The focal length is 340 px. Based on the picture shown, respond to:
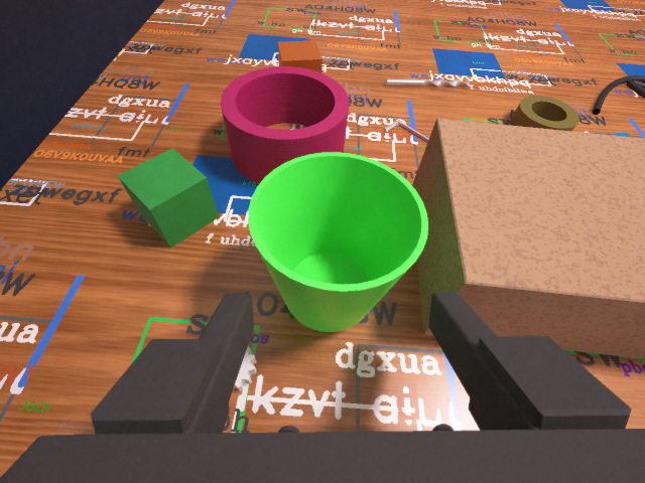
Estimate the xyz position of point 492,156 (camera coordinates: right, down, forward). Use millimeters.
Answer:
(102, -51, 202)

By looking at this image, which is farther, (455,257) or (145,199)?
(145,199)

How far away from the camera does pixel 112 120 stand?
1.014ft

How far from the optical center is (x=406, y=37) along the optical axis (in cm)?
43.6

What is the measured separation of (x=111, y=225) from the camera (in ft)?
0.79

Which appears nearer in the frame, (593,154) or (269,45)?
(593,154)

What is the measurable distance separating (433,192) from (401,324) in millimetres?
85

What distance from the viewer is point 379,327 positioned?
205 mm

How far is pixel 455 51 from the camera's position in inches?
16.50

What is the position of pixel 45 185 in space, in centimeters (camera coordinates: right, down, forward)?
(-21.3, -4.3, 25.9)

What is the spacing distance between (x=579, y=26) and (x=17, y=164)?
2.513 feet

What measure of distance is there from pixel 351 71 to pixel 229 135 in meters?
0.20

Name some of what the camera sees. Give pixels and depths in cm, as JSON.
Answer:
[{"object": "hex key", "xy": [408, 129], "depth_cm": 31.8}, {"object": "cube", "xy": [170, 195], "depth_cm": 20.6}, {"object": "cup", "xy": [336, 234], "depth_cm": 21.8}, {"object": "box", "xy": [537, 231], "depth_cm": 16.9}, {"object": "block", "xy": [300, 54], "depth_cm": 32.0}]

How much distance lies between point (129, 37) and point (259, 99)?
479mm

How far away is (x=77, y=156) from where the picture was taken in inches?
10.99

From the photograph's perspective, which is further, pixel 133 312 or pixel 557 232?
pixel 133 312

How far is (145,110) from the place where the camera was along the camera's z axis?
0.32 metres

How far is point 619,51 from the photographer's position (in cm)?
44.1
